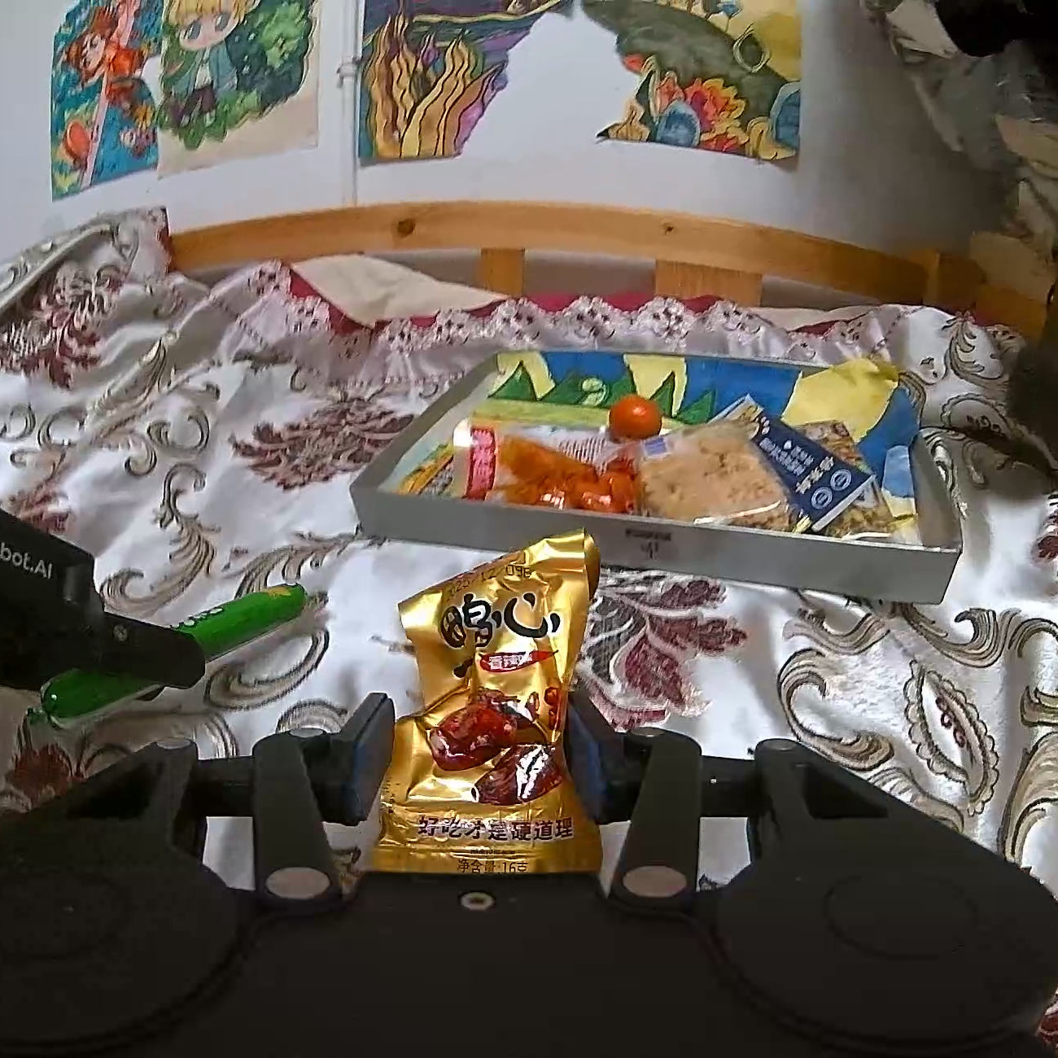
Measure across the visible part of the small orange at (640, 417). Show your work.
Actual size ~ 3.4 cm
Edges: (609, 417), (662, 417)
Size in pixels = 662 - 609 = 53 px
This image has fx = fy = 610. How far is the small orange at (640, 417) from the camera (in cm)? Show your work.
Depth = focal length * actual size / size in pixels = 610 * 3.4 / 53 = 39.1 cm
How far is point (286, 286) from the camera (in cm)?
54.7
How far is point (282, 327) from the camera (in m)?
0.54
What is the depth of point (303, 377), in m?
0.59
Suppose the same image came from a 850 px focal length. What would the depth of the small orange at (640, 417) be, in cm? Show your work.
Depth = focal length * actual size / size in pixels = 850 * 3.4 / 53 = 54.5 cm
